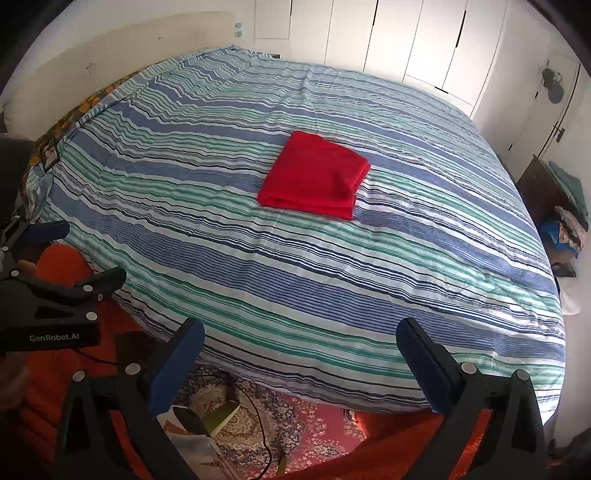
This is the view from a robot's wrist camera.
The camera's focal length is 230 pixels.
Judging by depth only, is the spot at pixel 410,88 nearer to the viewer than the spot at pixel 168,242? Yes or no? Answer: No
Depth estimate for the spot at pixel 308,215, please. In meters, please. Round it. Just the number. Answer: 0.41
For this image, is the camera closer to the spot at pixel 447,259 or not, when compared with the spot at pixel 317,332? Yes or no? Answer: No
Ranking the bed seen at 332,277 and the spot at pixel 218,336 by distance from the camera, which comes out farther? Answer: bed seen at 332,277
